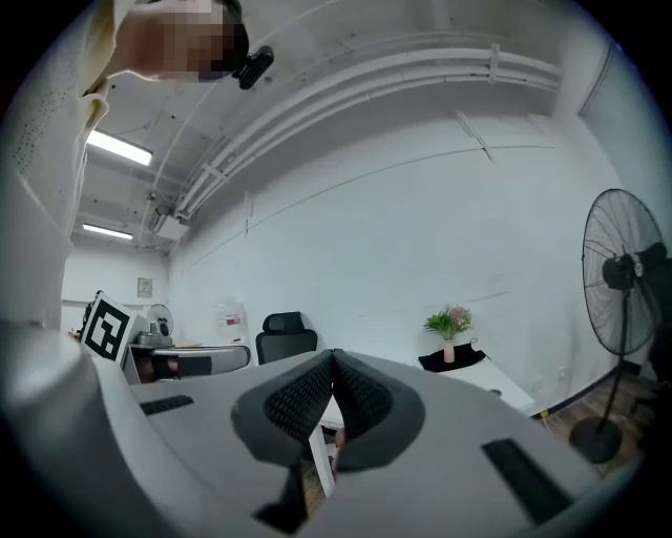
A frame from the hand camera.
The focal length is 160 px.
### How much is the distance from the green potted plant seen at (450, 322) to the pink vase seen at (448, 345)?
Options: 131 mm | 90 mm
131 mm

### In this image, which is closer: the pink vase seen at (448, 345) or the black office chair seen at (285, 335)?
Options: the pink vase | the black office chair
the pink vase

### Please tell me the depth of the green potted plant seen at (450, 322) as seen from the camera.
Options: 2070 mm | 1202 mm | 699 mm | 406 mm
699 mm

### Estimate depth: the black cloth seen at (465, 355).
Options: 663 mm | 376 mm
663 mm

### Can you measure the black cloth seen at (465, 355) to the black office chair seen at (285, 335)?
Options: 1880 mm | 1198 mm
1198 mm

